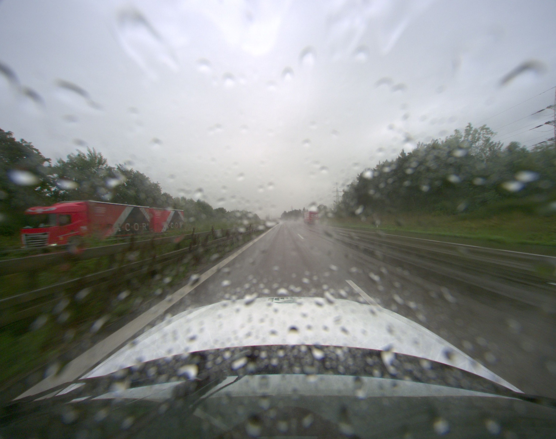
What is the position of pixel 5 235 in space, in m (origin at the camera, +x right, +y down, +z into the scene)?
(-27.60, 1.69, 20.75)

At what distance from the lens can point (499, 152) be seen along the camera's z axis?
20.6 meters

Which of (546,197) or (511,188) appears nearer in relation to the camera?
(546,197)

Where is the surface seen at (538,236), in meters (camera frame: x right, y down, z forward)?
(16.37, 1.17, 13.27)

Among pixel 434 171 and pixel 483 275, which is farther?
pixel 434 171

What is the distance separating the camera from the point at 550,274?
18.0 feet

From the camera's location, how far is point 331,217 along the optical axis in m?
55.8

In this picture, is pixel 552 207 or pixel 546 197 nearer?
pixel 552 207

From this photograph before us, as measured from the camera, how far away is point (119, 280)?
10.7ft

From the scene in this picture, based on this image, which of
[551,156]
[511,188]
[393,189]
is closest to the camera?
[551,156]

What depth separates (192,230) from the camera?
905 cm

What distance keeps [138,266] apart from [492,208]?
26736 mm

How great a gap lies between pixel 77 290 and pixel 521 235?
22140mm

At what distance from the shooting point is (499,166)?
19.4 m

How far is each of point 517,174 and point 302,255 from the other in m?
22.1

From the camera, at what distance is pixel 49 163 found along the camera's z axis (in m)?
28.1

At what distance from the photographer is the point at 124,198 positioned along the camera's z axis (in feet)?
128

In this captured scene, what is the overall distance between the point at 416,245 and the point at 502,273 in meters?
6.09

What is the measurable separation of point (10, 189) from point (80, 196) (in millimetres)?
9462

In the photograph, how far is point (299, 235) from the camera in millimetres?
21317

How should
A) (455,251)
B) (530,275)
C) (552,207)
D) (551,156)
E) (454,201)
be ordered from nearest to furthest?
(530,275)
(455,251)
(552,207)
(551,156)
(454,201)

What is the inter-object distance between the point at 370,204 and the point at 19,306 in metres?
51.1

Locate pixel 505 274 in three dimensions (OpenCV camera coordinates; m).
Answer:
(5.70, 1.42, 5.31)
